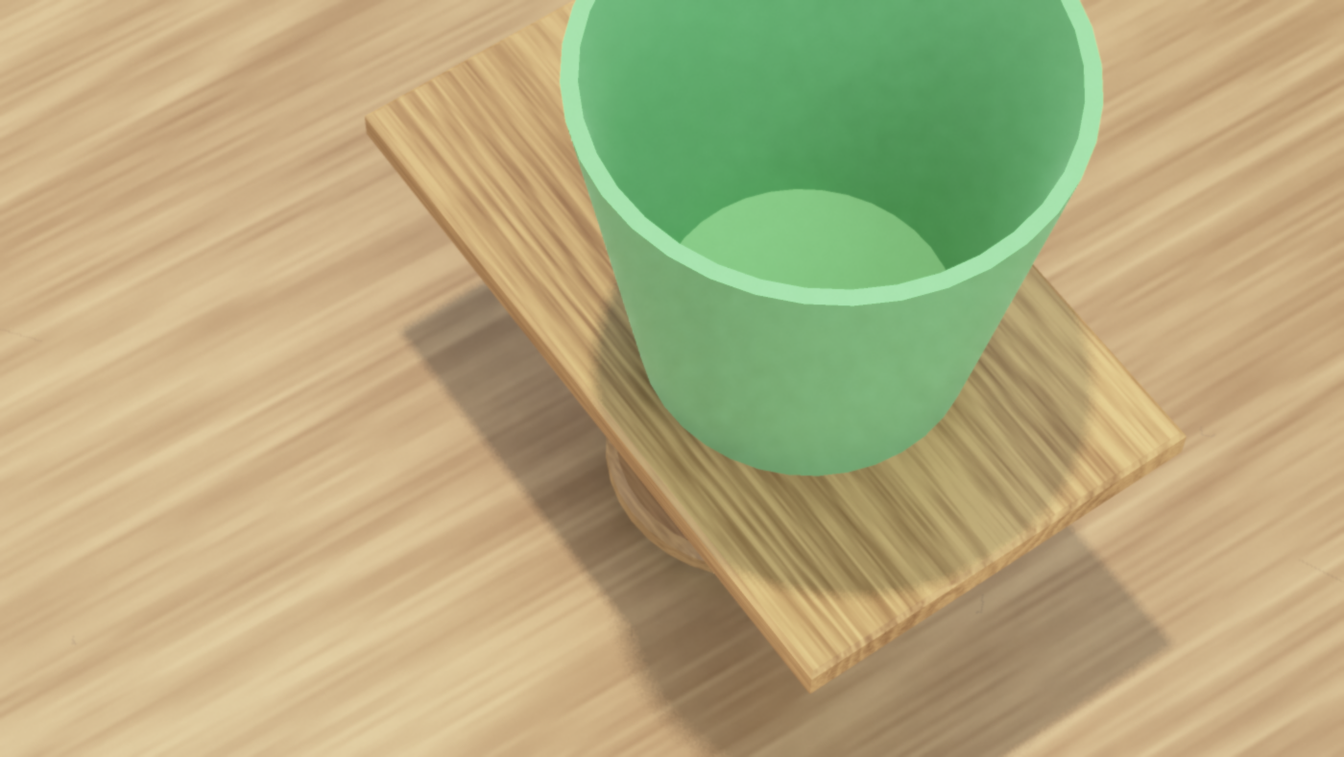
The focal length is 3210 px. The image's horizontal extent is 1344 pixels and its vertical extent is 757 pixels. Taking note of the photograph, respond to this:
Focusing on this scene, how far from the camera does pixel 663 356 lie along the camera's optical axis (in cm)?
56.1

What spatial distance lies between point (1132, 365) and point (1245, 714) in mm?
82

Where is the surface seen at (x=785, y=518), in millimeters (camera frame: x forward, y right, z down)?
(581, 21, 25)

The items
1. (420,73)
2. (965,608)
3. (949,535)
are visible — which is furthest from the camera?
(420,73)

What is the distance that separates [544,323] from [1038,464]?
0.313 feet

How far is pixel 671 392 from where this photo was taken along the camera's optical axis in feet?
1.892

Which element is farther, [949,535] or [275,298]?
[275,298]

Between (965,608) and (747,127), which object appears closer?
(747,127)

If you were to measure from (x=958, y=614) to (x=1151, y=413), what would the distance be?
0.256 ft

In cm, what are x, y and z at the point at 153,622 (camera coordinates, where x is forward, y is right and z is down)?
(64.8, -10.5, 4.9)

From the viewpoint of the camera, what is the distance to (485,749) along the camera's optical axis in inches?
25.00

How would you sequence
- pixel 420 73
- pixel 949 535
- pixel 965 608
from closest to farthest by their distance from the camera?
pixel 949 535 < pixel 965 608 < pixel 420 73

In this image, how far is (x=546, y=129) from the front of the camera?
0.622 metres

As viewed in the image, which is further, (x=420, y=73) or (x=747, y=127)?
(x=420, y=73)

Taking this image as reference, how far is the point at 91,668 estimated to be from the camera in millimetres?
642

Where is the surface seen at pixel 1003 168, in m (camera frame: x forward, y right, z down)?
(0.571, 0.059, -0.037)

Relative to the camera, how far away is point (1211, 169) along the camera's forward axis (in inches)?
27.85

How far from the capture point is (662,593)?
65.3cm

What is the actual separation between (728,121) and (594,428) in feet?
0.335

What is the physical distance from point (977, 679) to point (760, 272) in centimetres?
10.1

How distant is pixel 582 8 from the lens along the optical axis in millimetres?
536

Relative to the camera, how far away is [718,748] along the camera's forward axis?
636mm

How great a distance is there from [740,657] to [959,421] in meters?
0.083
